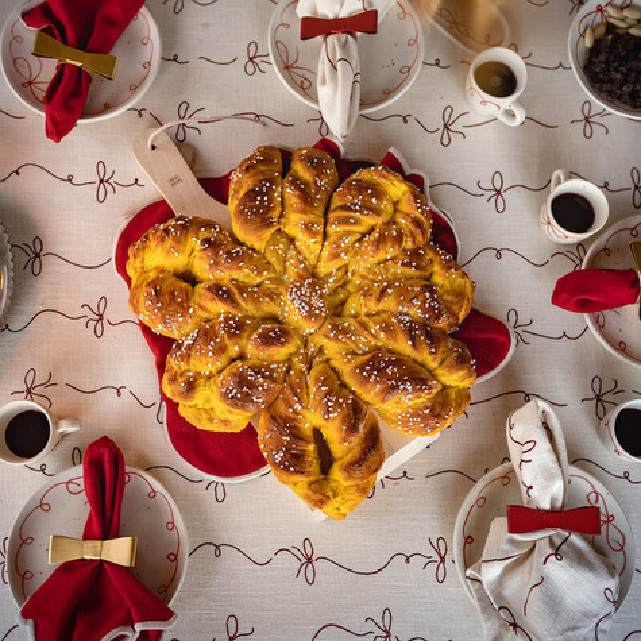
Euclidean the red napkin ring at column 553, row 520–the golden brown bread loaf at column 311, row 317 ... 318 mm
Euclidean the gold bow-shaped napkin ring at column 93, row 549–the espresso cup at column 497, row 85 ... 673 mm
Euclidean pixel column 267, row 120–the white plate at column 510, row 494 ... 509 mm
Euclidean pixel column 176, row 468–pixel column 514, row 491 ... 365 mm
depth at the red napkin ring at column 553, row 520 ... 931 mm
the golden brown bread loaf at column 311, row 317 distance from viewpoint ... 917 mm
